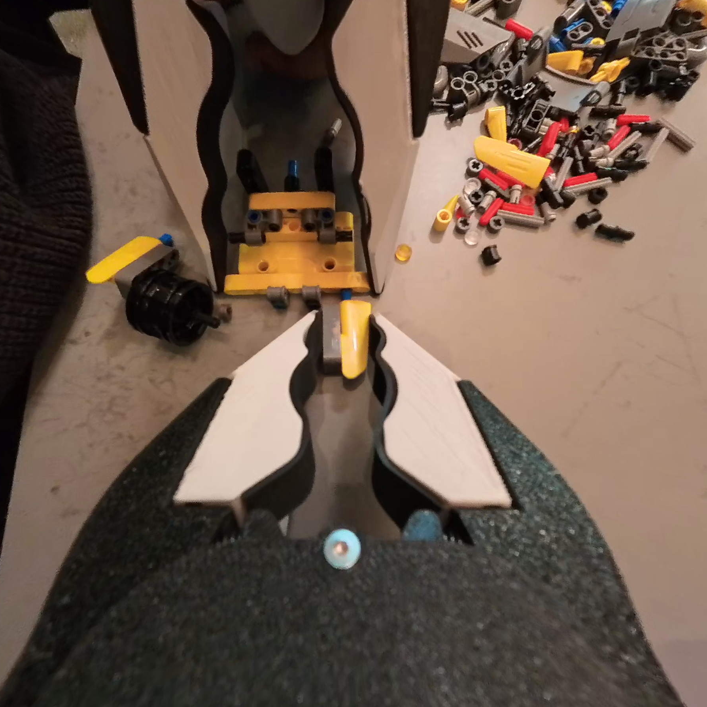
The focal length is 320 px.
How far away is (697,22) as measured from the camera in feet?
0.569

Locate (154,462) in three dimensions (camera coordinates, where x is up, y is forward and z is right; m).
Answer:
(-0.024, 0.070, -0.044)

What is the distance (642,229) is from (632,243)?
0.010m

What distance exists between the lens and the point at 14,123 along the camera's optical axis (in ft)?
0.491

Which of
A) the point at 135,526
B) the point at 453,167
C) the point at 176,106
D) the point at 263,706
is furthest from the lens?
the point at 453,167

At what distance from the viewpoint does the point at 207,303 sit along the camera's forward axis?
0.478ft

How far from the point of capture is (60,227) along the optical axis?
14.9 centimetres

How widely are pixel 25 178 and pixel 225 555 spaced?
204 mm

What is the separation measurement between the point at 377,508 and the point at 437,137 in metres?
0.193

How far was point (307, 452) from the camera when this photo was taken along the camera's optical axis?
2.93 inches

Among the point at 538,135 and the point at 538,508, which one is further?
the point at 538,135

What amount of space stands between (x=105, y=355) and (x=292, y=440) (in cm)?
13.3

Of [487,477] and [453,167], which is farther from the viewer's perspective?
[453,167]

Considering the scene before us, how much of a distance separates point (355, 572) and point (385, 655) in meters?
0.011

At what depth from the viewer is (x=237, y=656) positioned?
0.138ft

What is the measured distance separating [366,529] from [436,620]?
0.105 m

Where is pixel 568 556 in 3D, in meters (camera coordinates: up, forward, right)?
(-0.035, 0.056, 0.037)

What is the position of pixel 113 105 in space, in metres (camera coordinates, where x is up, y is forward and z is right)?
(0.141, 0.175, -0.135)

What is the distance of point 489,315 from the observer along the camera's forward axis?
0.158 meters

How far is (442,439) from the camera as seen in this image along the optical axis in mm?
77

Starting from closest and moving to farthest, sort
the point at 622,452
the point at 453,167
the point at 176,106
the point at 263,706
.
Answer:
the point at 263,706
the point at 176,106
the point at 622,452
the point at 453,167

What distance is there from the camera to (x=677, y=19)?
174mm
